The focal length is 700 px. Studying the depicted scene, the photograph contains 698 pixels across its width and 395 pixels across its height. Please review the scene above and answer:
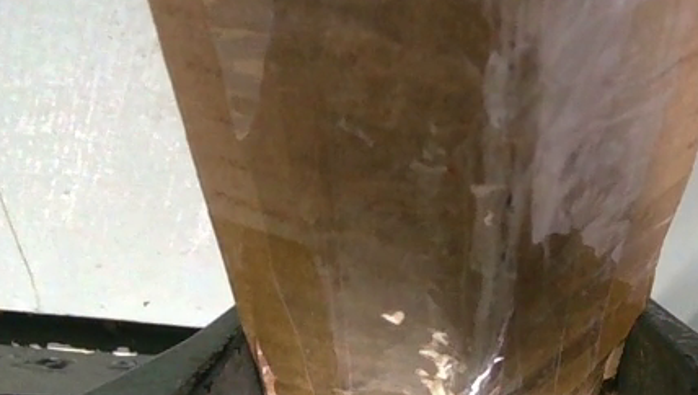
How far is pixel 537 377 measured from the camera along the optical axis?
0.378 ft

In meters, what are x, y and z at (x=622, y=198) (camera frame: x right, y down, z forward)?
(0.039, 0.000, 0.096)

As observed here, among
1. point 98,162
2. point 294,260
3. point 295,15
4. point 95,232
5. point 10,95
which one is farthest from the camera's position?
point 95,232

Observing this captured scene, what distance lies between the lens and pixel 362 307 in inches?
4.13

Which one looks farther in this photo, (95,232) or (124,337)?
(124,337)

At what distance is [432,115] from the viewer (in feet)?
0.27

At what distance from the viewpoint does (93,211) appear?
30.1 centimetres

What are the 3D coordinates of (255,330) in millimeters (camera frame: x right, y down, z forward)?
(-14, 21, 112)

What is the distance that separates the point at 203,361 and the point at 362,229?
0.03 metres

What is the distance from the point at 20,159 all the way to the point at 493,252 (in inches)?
9.18

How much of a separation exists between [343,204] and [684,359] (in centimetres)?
5.2

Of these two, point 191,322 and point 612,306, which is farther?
point 191,322

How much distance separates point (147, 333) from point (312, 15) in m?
0.31

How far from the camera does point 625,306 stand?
0.11 m

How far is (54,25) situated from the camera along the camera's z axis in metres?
0.25

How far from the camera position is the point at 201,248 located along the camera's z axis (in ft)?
1.07

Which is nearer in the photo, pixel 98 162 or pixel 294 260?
pixel 294 260

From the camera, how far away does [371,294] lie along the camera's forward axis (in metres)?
0.10

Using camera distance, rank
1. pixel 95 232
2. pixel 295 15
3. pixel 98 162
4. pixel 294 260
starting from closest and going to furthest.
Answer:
1. pixel 295 15
2. pixel 294 260
3. pixel 98 162
4. pixel 95 232

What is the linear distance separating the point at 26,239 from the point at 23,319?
0.05m

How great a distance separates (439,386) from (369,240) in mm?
32

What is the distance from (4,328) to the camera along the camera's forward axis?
0.34 meters

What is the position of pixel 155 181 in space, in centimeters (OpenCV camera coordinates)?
(-7.5, -0.6, 29.6)
